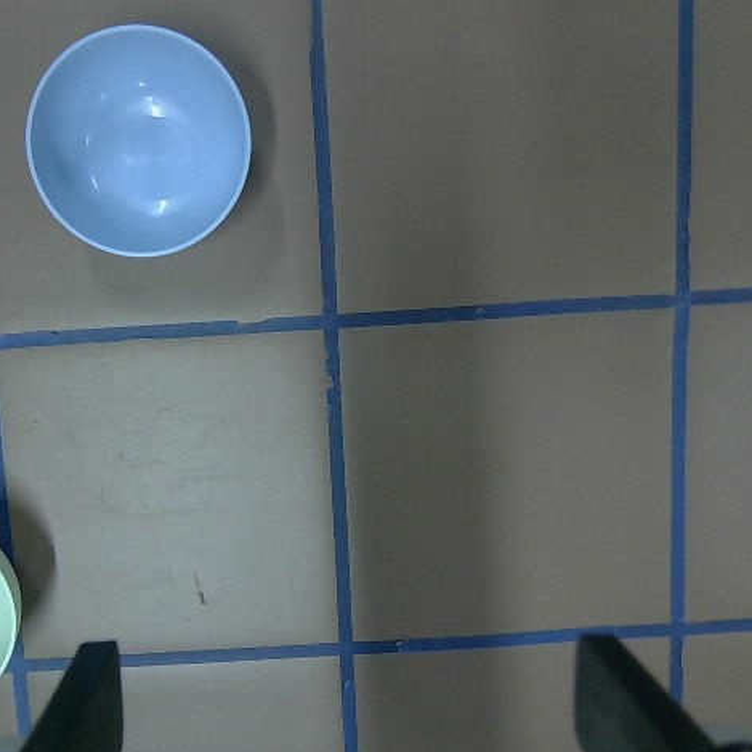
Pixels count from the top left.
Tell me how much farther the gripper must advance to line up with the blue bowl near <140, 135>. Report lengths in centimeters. Close to 34.8 cm.
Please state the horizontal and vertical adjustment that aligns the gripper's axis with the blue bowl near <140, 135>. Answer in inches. Move the gripper 4.3 in to the left and 7.3 in up.
